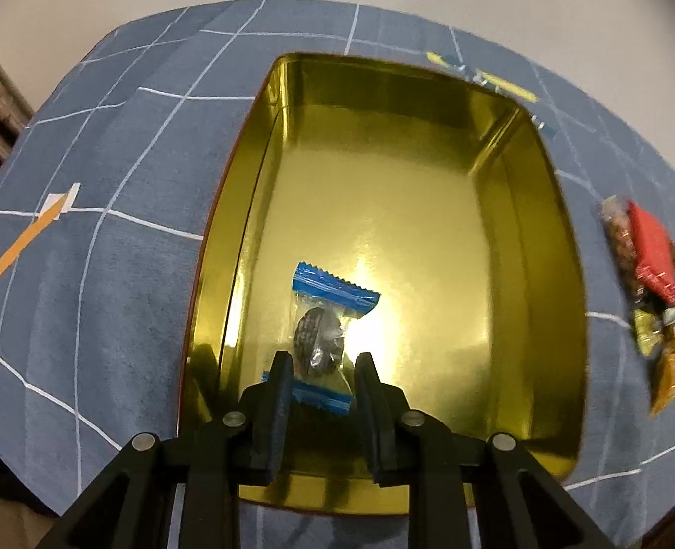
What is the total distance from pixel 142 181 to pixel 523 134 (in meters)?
0.258

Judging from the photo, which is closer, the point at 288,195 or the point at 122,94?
the point at 288,195

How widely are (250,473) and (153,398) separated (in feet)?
0.307

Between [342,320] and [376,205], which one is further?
[376,205]

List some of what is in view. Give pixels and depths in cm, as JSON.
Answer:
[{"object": "open gold-lined tin", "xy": [537, 254], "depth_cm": 15.9}]

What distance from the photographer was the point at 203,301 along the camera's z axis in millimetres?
109

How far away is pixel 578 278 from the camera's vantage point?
0.392 feet

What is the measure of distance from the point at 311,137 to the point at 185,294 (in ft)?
0.419

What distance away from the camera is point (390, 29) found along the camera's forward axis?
26.5 centimetres

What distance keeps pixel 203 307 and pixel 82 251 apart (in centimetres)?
10.7

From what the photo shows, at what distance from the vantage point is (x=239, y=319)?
146mm

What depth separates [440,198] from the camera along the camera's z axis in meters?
0.183

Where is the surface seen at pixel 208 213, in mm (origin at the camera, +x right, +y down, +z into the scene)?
(-75, -36, 165)

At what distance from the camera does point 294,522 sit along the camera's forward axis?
0.374 feet

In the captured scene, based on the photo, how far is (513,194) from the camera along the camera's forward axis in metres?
0.189

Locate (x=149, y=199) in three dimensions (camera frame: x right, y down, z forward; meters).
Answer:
(-0.115, -0.047, 0.158)

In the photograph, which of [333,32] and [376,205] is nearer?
[376,205]

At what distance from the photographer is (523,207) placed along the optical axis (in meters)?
0.176
